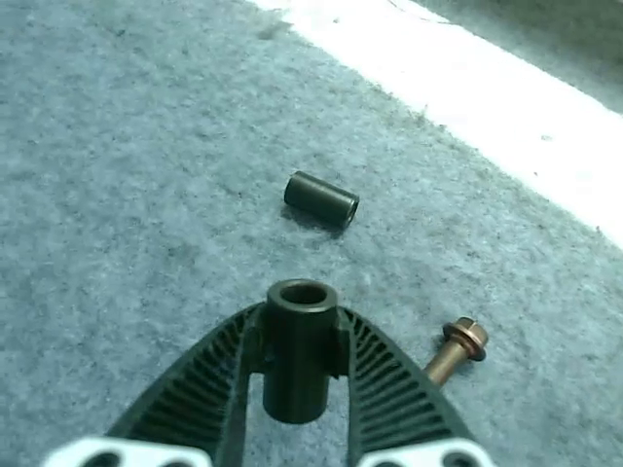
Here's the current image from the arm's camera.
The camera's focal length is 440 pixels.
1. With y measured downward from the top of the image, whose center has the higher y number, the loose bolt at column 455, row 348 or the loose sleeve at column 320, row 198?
the loose bolt
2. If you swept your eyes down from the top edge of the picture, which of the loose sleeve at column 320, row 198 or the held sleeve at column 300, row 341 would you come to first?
the loose sleeve
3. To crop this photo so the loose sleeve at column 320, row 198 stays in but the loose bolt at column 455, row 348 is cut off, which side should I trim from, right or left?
right
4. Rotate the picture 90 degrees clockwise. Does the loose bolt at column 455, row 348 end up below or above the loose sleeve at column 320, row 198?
below
